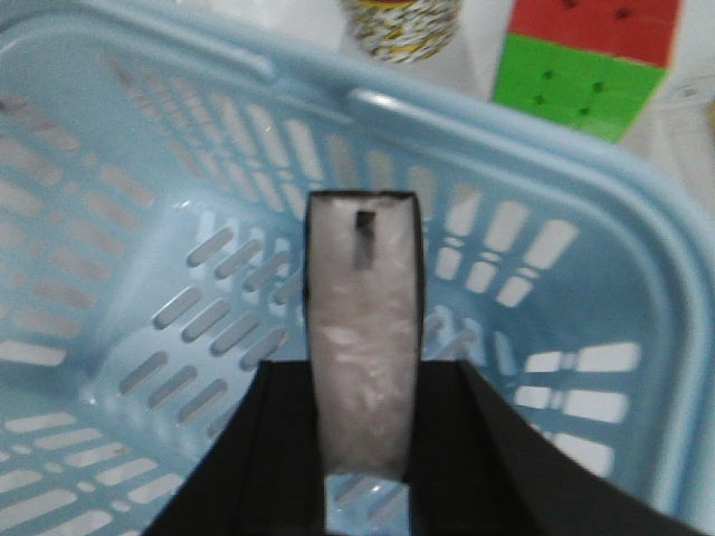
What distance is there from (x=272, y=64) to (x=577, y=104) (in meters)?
0.219

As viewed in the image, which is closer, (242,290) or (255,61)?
(255,61)

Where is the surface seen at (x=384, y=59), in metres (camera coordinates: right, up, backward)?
(0.023, 0.144, -0.408)

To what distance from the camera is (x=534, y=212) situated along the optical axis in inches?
8.31

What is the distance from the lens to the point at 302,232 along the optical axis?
0.367 meters

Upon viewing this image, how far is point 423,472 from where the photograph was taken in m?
0.082

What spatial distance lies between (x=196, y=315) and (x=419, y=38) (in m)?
0.242

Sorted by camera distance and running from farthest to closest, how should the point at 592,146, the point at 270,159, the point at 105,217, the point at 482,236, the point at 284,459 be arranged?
the point at 105,217 → the point at 270,159 → the point at 482,236 → the point at 592,146 → the point at 284,459

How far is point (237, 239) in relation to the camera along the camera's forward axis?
0.376 m

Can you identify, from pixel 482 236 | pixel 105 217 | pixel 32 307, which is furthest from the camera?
pixel 105 217

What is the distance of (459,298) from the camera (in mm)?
345

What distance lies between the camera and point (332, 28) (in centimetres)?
42.1

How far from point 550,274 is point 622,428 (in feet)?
0.278

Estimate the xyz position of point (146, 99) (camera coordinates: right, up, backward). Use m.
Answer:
(-0.101, 0.076, -0.272)

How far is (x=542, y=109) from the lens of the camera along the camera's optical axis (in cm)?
35.9

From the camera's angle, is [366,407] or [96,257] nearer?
[366,407]

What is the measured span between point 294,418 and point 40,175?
24.9cm

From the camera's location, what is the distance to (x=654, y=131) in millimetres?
378

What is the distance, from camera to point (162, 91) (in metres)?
0.254

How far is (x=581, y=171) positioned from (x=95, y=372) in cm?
31.4

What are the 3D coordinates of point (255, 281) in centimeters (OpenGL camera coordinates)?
(-6.6, -1.8, -36.6)

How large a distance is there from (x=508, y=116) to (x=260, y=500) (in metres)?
0.154

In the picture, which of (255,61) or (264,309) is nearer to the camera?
(255,61)
